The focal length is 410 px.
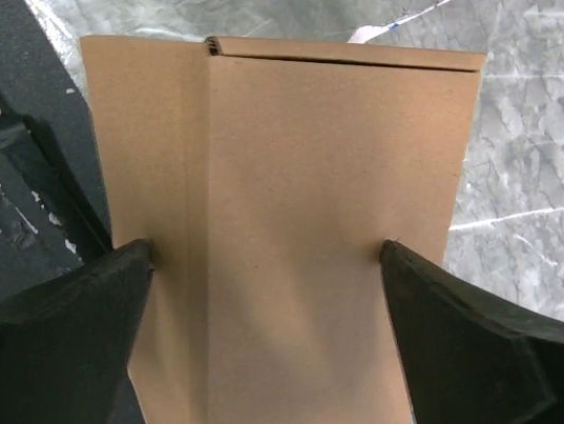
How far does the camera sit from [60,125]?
0.157 metres

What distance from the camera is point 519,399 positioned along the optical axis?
0.064 meters

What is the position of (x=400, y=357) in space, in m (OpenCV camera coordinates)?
(0.036, 0.044, 0.127)

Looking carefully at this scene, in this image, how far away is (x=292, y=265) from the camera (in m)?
0.141

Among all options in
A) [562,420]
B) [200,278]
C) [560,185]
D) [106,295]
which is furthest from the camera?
[560,185]

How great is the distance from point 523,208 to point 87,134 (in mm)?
230

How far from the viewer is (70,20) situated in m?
0.145

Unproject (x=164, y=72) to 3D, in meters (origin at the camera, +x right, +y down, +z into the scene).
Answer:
(-0.035, -0.041, 0.120)

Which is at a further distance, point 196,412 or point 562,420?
point 196,412

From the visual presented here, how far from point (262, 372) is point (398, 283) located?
0.062 metres

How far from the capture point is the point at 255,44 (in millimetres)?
114

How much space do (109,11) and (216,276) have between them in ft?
0.341

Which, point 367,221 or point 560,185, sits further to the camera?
point 560,185

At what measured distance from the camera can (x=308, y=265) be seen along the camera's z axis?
0.467 ft

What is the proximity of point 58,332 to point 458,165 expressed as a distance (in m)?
0.132

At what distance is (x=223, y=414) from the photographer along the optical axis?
154 millimetres

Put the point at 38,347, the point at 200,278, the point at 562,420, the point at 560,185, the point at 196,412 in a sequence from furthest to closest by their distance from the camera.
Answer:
the point at 560,185, the point at 196,412, the point at 200,278, the point at 38,347, the point at 562,420

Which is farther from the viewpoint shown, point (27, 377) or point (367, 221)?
point (367, 221)

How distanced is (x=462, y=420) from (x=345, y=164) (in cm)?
7.7

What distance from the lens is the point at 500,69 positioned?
200 millimetres

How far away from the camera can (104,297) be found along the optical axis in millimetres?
111

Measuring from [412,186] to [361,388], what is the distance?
0.087 metres

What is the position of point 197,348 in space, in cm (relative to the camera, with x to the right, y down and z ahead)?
(-3.0, 4.8, 14.8)
